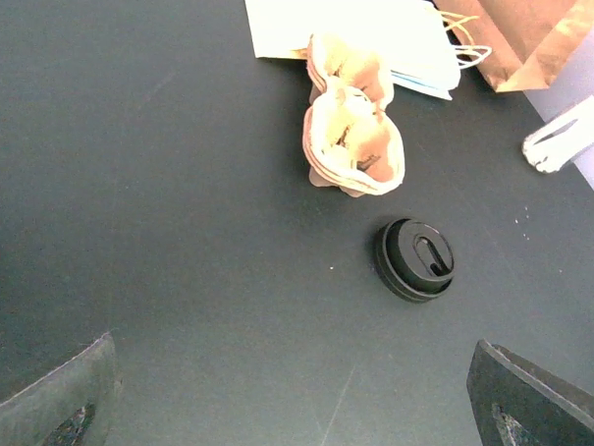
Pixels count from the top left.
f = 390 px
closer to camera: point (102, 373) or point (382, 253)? point (102, 373)
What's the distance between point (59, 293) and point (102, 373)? about 208 mm
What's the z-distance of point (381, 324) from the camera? about 353 mm
